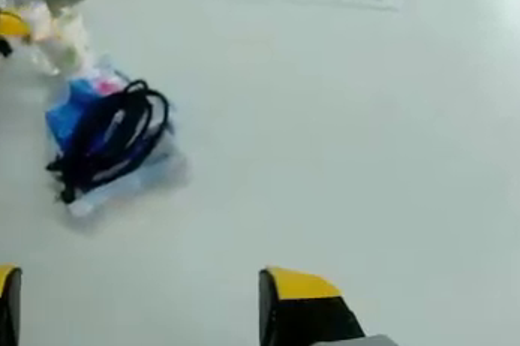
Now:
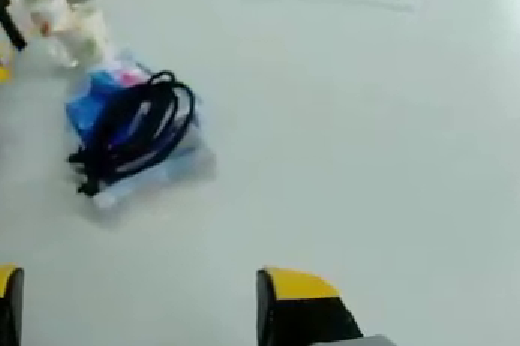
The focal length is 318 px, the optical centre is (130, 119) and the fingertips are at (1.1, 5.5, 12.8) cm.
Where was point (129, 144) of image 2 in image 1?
[104, 152]
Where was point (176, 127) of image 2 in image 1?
[149, 136]
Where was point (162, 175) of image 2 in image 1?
[136, 183]
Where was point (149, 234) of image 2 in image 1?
[125, 241]
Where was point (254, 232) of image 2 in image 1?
[233, 235]
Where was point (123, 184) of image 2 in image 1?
[99, 192]
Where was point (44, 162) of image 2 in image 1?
[25, 169]
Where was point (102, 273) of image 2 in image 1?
[80, 278]
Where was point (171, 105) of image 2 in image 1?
[145, 114]
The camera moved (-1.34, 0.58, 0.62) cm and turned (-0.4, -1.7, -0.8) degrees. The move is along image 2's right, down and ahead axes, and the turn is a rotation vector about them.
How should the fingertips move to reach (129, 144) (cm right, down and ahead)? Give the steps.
Match in image 1: (104, 152)
Lens distortion: small
With the camera's turn undone = (104, 152) rotated by (0.4, 1.7, 0.8) degrees = (113, 149)
Shift in x = 113 - 129 = -16 px
Pixels from centre = 113 - 130 = -17 px
Depth = (focal length × move right - pixels from centre × move ahead) / shift = (318 × (-1.34) - (-17) × 0.62) / (-16) = (-426.12 - (-10.54)) / (-16) = -415.58 / (-16) = 26.0 cm
Right of the camera = (x - centre x) × depth / focal length = (129 - 130) × 26.0 / 318 = -0.1 cm
Down from the camera = (y - centre y) × depth / focal length = (144 - 119) × 26.0 / 318 = 2.0 cm
Offset = (right, down, depth) - fingertips = (-0.1, 2.0, 26.0) - (1.1, 5.5, 12.8) = (-1.2, -3.5, 13.2) cm
Between the fingers? no
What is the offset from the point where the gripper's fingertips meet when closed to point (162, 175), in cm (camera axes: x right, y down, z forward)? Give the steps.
Match in image 1: (136, 183)
Lens distortion: small
With the camera's turn undone = (136, 183) rotated by (0.4, 1.7, 0.8) degrees = (145, 181)
Shift in x = 145 - 162 = -17 px
Pixels from centre = 145 - 130 = 15 px
Depth = (focal length × move right - pixels from centre × move ahead) / shift = (318 × (-1.34) - 15 × 0.62) / (-17) = (-426.12 - 9.3) / (-17) = -435.42 / (-17) = 25.6 cm
Right of the camera = (x - centre x) × depth / focal length = (162 - 130) × 25.6 / 318 = 2.6 cm
Down from the camera = (y - centre y) × depth / focal length = (175 - 119) × 25.6 / 318 = 4.5 cm
Offset = (right, down, depth) - fingertips = (2.6, 4.5, 25.6) - (1.1, 5.5, 12.8) = (1.5, -1.0, 12.8) cm
Between the fingers? no
